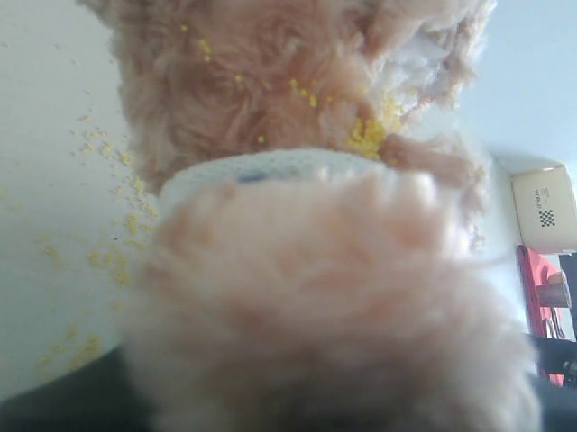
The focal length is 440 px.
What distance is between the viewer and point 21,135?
0.711 feet

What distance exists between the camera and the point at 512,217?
1.223 metres

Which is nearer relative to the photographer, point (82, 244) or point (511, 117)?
point (82, 244)

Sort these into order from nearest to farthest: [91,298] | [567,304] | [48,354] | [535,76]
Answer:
[48,354] < [91,298] < [535,76] < [567,304]

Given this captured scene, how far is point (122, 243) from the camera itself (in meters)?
0.249

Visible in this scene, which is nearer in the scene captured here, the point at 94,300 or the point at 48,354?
the point at 48,354

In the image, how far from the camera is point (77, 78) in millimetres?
248

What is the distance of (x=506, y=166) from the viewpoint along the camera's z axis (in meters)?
1.239

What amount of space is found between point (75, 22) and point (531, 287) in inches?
48.55

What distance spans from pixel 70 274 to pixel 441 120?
2.401ft

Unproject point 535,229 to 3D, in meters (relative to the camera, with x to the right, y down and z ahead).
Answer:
(0.691, 0.093, 1.244)

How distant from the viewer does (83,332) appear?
0.221 metres

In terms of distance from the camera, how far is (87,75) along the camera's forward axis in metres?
0.254

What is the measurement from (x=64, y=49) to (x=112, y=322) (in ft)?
0.492

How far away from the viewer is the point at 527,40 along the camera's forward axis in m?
0.705

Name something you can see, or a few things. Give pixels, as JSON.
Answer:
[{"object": "bear", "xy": [203, 261]}]

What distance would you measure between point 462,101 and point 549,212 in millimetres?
570

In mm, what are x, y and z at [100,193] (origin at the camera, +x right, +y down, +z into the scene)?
(-102, -1, 244)
